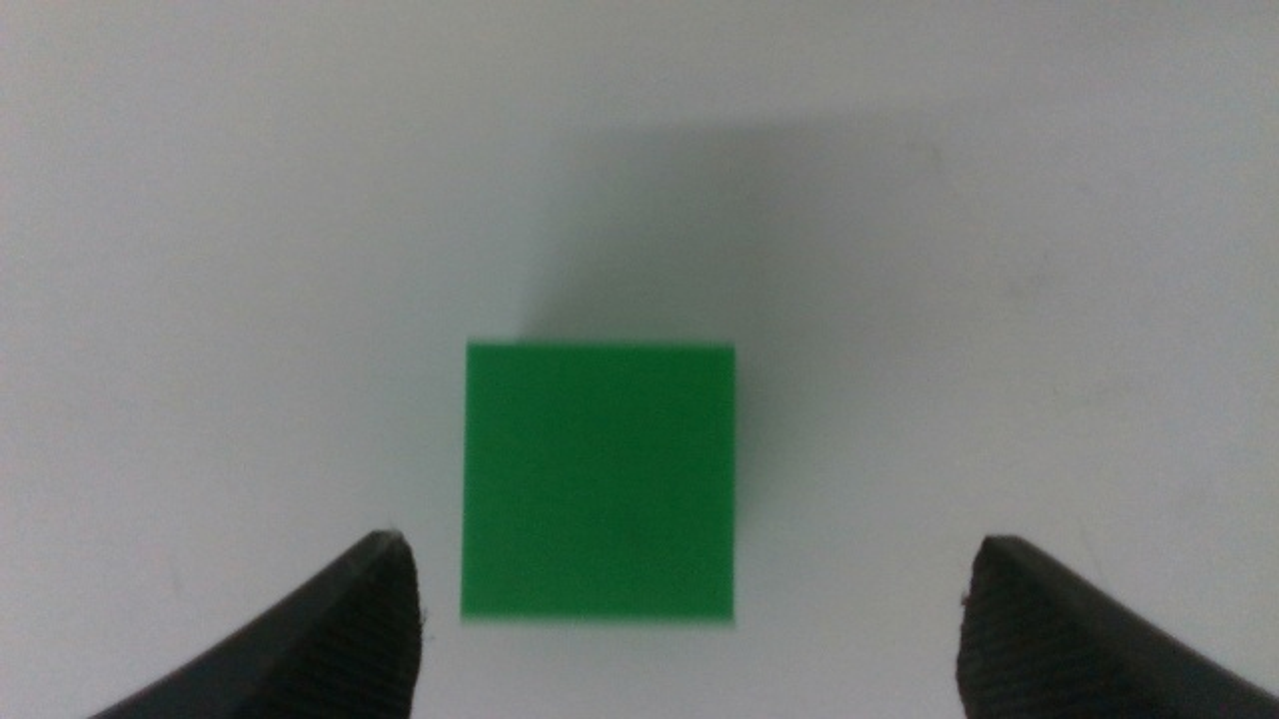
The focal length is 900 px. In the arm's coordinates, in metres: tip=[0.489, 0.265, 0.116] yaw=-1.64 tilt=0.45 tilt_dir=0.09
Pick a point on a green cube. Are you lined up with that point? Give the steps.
Green cube: pixel (598, 480)
Going straight down, the gripper lands at: (696, 549)
Gap right in the picture: about -0.018 m
Gap up in the picture: about 0.013 m
Picture right, in the arm's axes = (cos(yaw), sin(yaw)) = (cos(-1.64), sin(-1.64)) = (-0.069, -0.998)
Picture up, in the arm's axes = (-sin(yaw), cos(yaw)) = (0.998, -0.069)
Move = gap right * picture right + gap up * picture up = -0.018 * (-0.069, -0.998) + 0.013 * (0.998, -0.069) = (0.014, 0.017) m
Goal = tip + move = (0.489, 0.265) + (0.014, 0.017) = (0.503, 0.282) m
Length of the move = sqrt(0.014^2 + 0.017^2) = 0.022 m
Lined up (within 0.02 m)? 0.022 >= 0.02, so no
